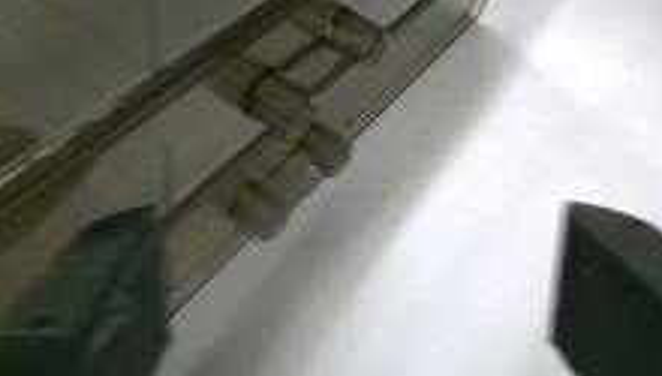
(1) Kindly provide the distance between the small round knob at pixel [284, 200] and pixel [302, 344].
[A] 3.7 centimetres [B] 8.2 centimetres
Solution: A
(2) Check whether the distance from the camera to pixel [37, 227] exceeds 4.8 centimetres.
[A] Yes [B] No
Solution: A
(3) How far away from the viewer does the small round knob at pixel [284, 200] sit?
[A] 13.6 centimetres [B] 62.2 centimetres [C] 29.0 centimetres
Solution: A
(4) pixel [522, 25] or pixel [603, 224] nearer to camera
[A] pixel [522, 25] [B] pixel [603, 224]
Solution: B
